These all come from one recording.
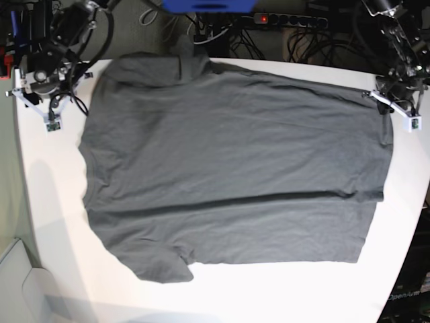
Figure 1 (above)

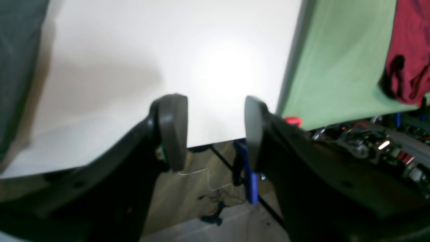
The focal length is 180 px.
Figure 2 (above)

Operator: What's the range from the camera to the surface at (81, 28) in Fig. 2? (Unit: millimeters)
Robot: Approx. 113 mm
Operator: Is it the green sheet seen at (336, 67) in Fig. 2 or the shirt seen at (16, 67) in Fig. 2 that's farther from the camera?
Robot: The green sheet
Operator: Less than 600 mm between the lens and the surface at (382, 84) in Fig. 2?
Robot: Yes
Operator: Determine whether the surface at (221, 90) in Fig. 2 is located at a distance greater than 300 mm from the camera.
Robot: No
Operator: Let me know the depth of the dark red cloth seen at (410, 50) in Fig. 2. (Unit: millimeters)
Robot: Approx. 318 mm
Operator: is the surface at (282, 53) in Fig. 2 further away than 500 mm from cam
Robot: No
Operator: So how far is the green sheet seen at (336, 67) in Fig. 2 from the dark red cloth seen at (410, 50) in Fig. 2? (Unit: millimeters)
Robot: Approx. 214 mm
